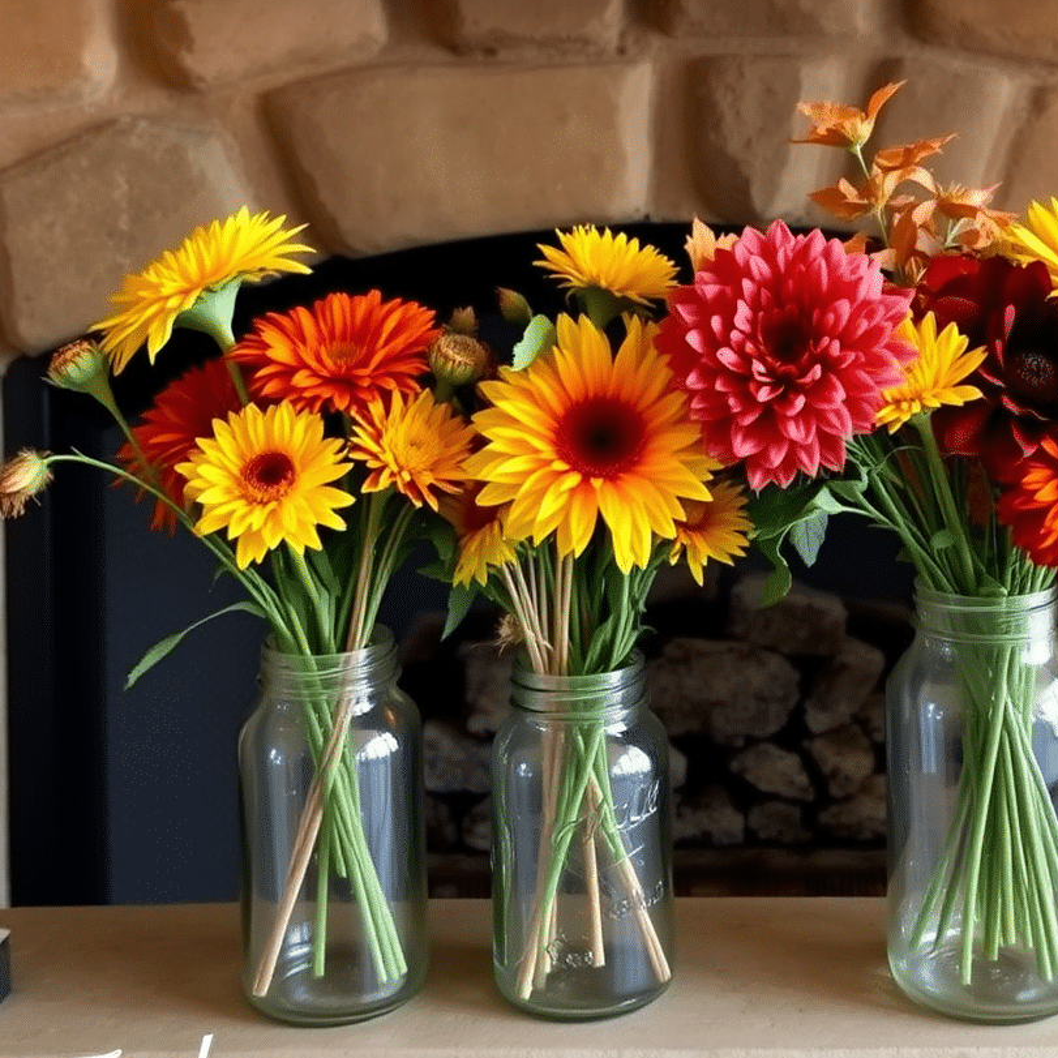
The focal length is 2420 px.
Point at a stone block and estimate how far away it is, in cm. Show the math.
Pixel: (466, 150)
Endpoints: (291, 158), (649, 142)
Size in pixels = √((649 − 291)² + (158 − 142)²) = 358 px
Actual size ≈ 19.8 cm
Depth = focal length × actual size / size in pixels = 2420 × 19.8 / 358 = 133.8 cm
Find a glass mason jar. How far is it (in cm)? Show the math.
Pixel: (990, 812)
Endpoints: (982, 599), (994, 1018)
Size in pixels = √((994 − 982)² + (1018 − 599)²) = 419 px
Actual size ≈ 18.3 cm
Depth = focal length × actual size / size in pixels = 2420 × 18.3 / 419 = 105.7 cm
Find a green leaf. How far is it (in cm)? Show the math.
Pixel: (178, 635)
Endpoints: (127, 672), (249, 600)
Size in pixels = √((249 − 127)² + (672 − 600)²) = 142 px
Actual size ≈ 6.1 cm
Depth = focal length × actual size / size in pixels = 2420 × 6.1 / 142 = 104.0 cm
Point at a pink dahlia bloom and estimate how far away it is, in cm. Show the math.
Pixel: (784, 350)
Endpoints: (753, 488), (816, 228)
Size in pixels = √((816 − 753)² + (488 − 228)²) = 268 px
Actual size ≈ 10.6 cm
Depth = focal length × actual size / size in pixels = 2420 × 10.6 / 268 = 95.7 cm
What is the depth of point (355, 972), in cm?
108.0
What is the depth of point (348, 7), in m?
1.343
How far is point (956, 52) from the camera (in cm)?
134.0
